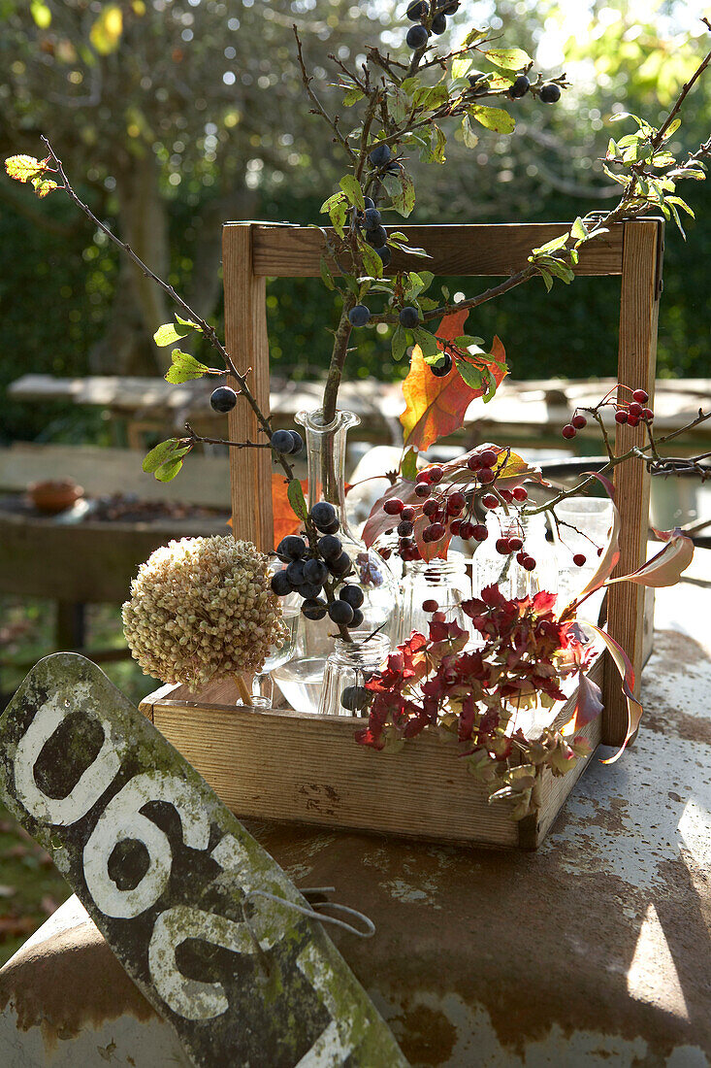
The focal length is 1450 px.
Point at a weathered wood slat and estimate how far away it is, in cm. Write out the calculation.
Position in the image: (632, 472)
Edge pixels: (619, 741), (645, 220)
Apparent span = √((645 - 619)² + (741 - 220)²) = 522 px
Physical span ≈ 32.7 cm
Depth = focal length × physical span / apparent span = 1450 × 32.7 / 522 = 90.8 cm
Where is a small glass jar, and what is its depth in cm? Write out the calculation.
Position in the image: (509, 563)
Edge pixels: (512, 512), (518, 597)
Apparent span = √((518 - 512)² + (597 - 512)²) = 85 px
Physical span ≈ 5.5 cm
Depth = focal length × physical span / apparent span = 1450 × 5.5 / 85 = 93.8 cm
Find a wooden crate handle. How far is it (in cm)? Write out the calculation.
Position in the image: (457, 257)
Edge pixels: (226, 275), (645, 471)
Apparent span = √((645 - 226)² + (471 - 275)²) = 463 px
Physical span ≈ 30.0 cm
Depth = focal length × physical span / apparent span = 1450 × 30.0 / 463 = 94.0 cm
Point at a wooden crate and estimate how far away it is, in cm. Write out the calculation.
Position in the image: (317, 745)
Edge pixels: (339, 825), (488, 227)
Apparent span = √((488 - 339)² + (825 - 227)²) = 616 px
Physical span ≈ 37.2 cm
Depth = focal length × physical span / apparent span = 1450 × 37.2 / 616 = 87.6 cm
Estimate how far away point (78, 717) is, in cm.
77.4
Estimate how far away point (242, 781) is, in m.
0.870
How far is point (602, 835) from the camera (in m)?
0.867
